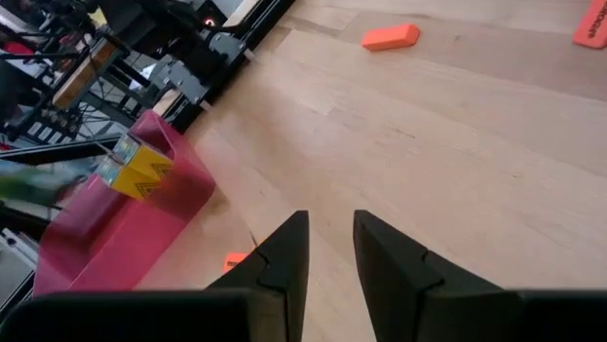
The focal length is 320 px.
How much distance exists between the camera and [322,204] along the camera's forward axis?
28.7cm

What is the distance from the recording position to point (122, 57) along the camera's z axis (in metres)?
1.515

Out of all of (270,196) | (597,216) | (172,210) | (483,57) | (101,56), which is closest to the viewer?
(597,216)

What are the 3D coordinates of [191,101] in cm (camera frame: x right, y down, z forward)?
(-17.7, -10.9, 49.9)

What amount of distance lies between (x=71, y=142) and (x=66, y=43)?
1.806 metres

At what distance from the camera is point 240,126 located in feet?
1.413

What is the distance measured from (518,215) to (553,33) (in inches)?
5.94

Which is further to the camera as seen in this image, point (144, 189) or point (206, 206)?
point (206, 206)

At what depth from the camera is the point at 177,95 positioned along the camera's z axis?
0.549m

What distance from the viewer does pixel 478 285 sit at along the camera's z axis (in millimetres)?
61

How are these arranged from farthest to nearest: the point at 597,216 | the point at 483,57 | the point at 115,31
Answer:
1. the point at 115,31
2. the point at 483,57
3. the point at 597,216

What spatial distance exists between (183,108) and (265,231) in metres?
0.294

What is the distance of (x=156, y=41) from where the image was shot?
1.397 feet

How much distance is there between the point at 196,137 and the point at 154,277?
0.687ft

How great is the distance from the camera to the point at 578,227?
0.575ft

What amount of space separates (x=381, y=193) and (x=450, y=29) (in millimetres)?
176

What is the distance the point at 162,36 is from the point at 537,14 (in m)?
0.419

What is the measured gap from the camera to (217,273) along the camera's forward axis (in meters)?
0.321

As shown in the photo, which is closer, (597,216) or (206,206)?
(597,216)

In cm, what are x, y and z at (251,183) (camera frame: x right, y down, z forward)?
(-5.8, 1.4, 35.7)

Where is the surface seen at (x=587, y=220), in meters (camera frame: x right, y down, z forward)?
(0.158, 0.028, 0.174)

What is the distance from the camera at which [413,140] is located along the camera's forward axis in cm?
26.4

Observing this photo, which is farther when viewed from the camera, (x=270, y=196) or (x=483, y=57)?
(x=270, y=196)
